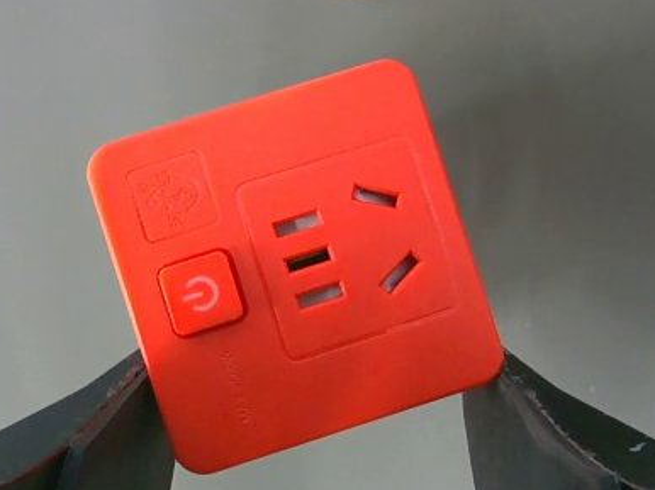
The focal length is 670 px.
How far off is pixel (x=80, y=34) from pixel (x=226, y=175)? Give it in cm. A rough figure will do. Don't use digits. twenty centimetres
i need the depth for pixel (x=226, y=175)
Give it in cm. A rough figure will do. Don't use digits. eleven centimetres
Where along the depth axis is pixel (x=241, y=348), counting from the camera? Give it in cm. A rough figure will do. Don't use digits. eleven centimetres
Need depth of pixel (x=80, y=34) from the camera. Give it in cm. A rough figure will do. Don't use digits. twenty-eight centimetres
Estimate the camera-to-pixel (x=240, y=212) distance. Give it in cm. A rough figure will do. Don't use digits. eleven centimetres
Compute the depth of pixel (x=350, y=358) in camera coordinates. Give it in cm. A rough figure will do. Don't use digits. eleven centimetres
